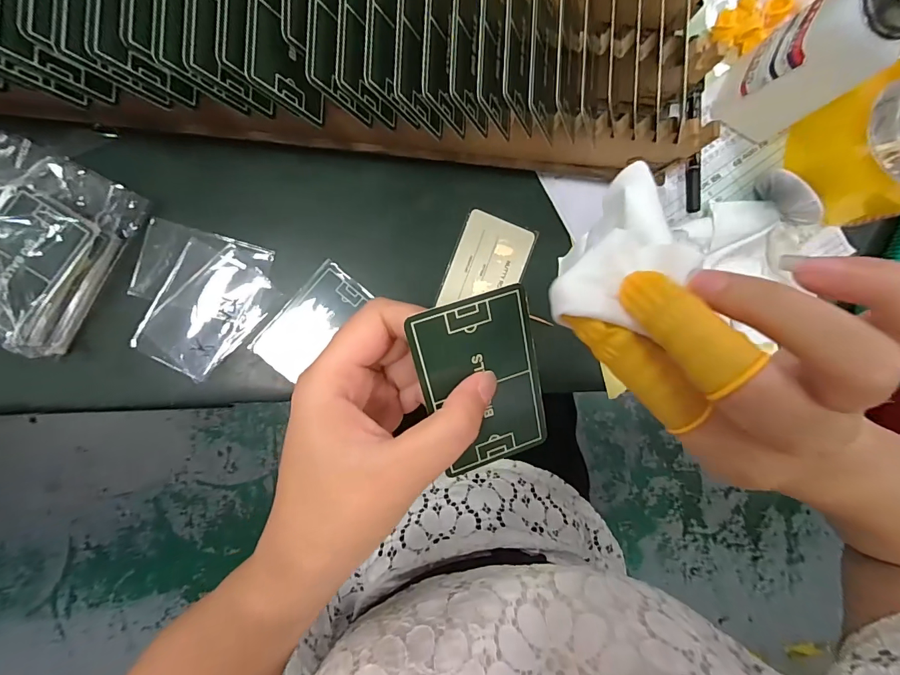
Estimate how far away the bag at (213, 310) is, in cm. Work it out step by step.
Endpoints: (229, 237), (186, 376)
Physical span ≈ 10.5 cm
Span in the image = √((229 − 186)² + (376 − 237)²) = 145 px
Focal length ≈ 420 px
Depth = focal length × physical span ÷ span in the image = 420 × 10.5 ÷ 145 = 30.4 cm
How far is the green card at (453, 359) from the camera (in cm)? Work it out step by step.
Endpoints: (459, 300), (504, 458)
Physical span ≈ 7.4 cm
Span in the image = √((504 − 459)² + (458 − 300)²) = 164 px
Depth = focal length × physical span ÷ span in the image = 420 × 7.4 ÷ 164 = 19.0 cm
